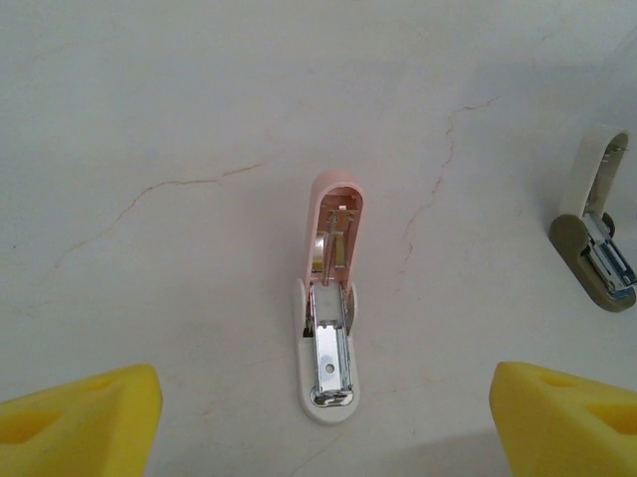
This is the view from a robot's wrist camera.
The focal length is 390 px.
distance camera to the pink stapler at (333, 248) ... 17.9 centimetres.
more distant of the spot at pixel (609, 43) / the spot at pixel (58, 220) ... The spot at pixel (609, 43).
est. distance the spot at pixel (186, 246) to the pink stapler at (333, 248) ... 8.5 centimetres.
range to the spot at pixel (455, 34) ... 39.2 centimetres.
